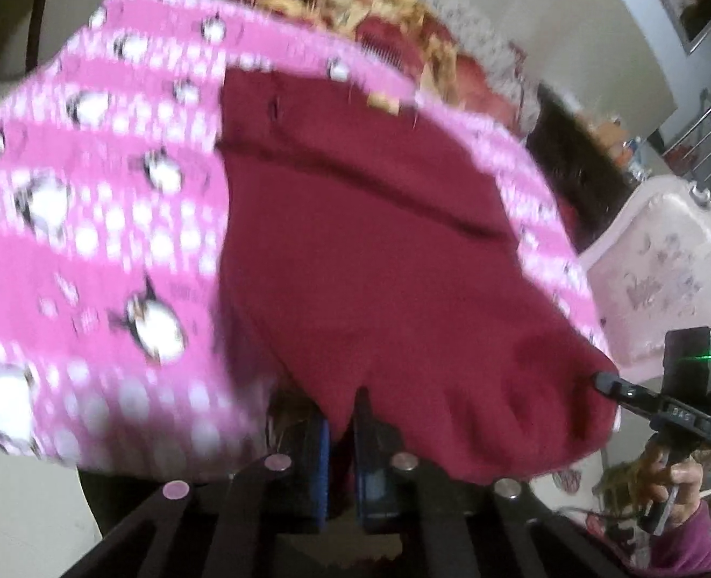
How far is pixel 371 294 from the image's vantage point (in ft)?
0.77

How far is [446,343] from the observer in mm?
241

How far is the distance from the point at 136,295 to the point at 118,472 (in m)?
0.11

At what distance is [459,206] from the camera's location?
38.6 centimetres

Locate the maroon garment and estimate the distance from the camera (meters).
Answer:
[367,251], 0.266 meters

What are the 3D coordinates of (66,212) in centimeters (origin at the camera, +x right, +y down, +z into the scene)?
(-20.4, -5.9, 16.4)

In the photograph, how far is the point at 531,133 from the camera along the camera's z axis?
1.22 meters

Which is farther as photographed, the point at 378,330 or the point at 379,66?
the point at 379,66

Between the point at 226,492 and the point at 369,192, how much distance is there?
1.011 ft

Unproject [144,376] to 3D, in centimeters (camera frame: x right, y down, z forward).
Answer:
(-11.8, 4.8, 15.3)

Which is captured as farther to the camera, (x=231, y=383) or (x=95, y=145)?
(x=95, y=145)

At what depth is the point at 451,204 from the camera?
0.38m

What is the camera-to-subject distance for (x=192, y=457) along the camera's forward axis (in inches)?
5.69

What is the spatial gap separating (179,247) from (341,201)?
0.15 meters

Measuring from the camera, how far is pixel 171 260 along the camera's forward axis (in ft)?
0.66

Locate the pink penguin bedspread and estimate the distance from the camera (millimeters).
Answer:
(76, 251), 162 millimeters

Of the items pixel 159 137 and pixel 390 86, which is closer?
pixel 159 137

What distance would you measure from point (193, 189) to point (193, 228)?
0.142 feet

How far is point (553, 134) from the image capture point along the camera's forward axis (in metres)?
1.17
